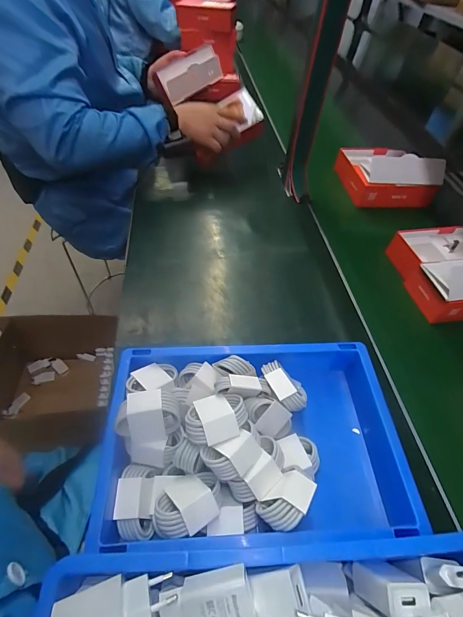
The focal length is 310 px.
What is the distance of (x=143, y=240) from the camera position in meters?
0.77

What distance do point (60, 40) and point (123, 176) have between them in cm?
26.6

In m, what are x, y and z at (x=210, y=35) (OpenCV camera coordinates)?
(-0.069, -0.894, 1.037)

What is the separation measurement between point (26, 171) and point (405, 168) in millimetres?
873

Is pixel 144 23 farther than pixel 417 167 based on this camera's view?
Yes

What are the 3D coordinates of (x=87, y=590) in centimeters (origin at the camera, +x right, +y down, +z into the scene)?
(-10.5, 20.5, 22.7)

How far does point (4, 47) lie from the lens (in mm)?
521

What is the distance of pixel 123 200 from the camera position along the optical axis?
2.712 ft

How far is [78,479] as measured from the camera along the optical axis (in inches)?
19.22

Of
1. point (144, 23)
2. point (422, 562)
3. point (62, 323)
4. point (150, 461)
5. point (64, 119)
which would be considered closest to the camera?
point (422, 562)

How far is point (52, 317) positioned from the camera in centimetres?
96.8

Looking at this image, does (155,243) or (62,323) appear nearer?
(155,243)

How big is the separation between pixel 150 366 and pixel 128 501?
142 millimetres

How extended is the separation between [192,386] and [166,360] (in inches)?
2.10

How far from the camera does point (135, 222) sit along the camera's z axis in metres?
0.74

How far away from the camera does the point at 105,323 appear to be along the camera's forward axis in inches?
38.54

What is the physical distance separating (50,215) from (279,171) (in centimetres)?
61.7

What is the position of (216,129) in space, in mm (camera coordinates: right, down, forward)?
(-34, -409, 722)

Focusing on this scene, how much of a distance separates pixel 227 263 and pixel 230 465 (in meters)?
0.37

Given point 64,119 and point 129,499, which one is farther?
point 64,119

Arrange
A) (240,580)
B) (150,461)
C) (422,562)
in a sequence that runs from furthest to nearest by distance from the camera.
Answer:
(150,461) → (422,562) → (240,580)

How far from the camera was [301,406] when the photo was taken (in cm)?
36.7

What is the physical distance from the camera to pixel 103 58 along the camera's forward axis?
686mm
